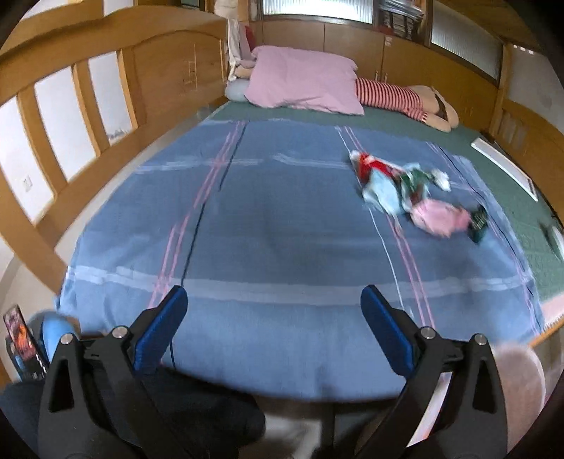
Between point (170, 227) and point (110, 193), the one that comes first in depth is point (170, 227).
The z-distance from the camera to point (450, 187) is 16.2 in.
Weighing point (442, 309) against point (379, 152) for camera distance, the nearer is point (442, 309).
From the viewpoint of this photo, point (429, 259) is 10.9 in away.
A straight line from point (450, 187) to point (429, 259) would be 11.5 in long.
